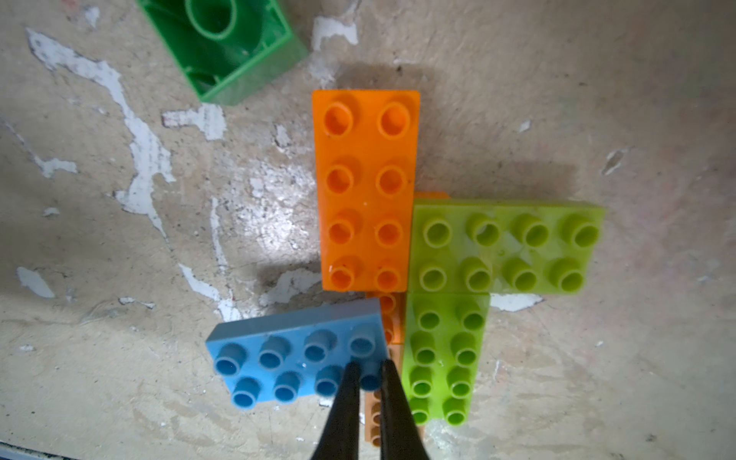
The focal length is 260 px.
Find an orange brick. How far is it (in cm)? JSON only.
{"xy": [366, 123], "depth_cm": 7.7}
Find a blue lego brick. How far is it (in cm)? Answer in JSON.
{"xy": [282, 358], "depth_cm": 8.9}
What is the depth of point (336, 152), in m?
0.080
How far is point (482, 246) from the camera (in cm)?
8.7
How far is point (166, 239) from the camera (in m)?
0.113
